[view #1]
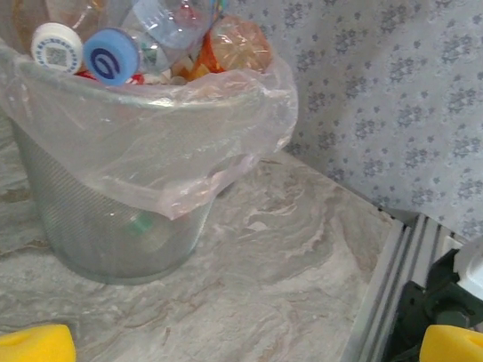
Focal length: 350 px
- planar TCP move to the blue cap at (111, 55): 3 inches left, 3 inches up
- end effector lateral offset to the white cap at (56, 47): 5 inches left
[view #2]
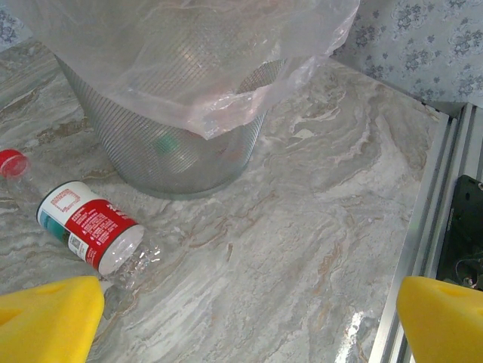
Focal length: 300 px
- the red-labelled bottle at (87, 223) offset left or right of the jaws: 6 inches left
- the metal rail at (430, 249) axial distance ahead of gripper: 10 inches
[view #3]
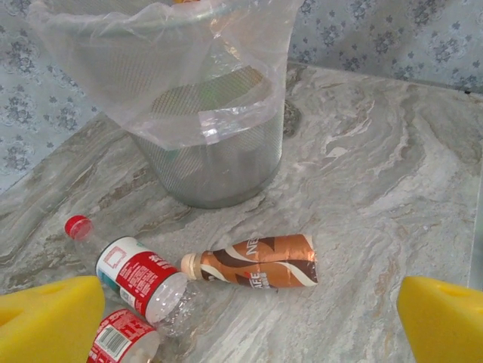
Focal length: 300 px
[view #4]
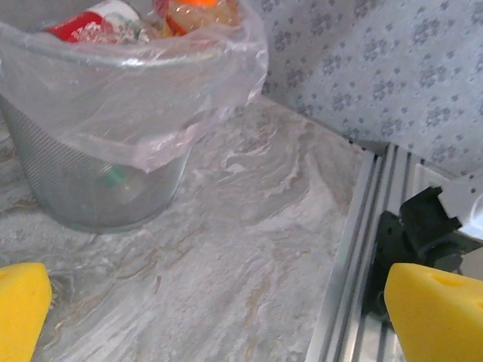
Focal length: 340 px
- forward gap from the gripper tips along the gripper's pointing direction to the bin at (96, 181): 9 inches
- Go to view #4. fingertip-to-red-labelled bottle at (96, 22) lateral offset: 4 inches left
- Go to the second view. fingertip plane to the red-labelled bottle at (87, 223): 7 inches
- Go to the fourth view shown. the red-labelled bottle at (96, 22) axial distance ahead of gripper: 10 inches
